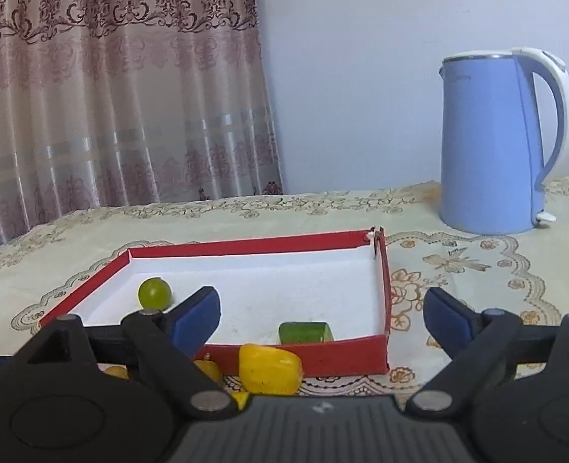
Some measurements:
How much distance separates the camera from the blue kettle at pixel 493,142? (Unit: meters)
about 0.401 m
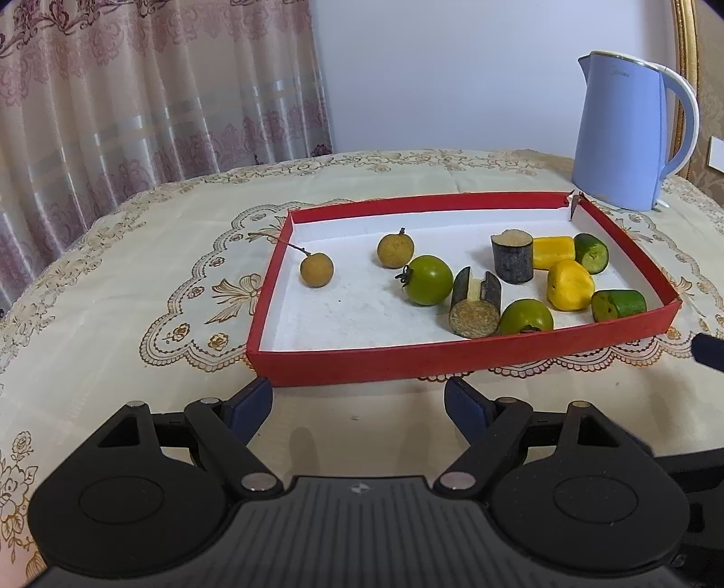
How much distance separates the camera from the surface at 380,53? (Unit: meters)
about 0.986 m
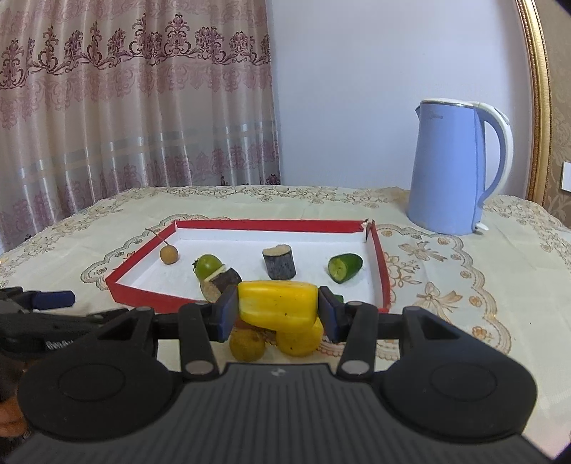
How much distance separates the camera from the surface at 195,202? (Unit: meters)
about 0.636 m
